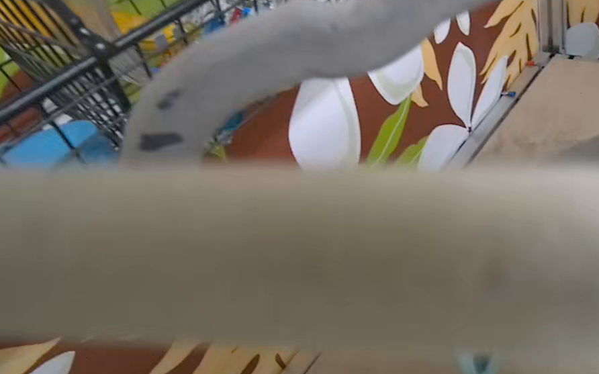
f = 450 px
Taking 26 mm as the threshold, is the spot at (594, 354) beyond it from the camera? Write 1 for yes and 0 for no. 1
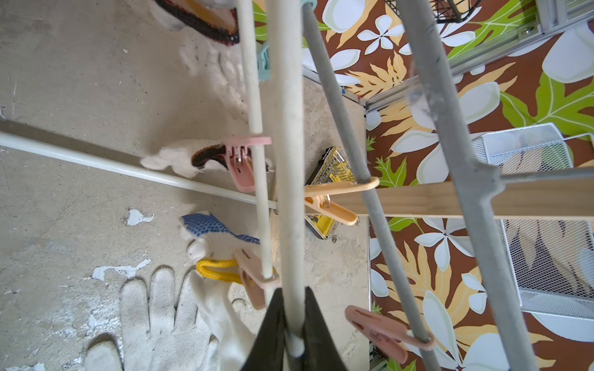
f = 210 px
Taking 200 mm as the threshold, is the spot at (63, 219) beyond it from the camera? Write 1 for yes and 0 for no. 1
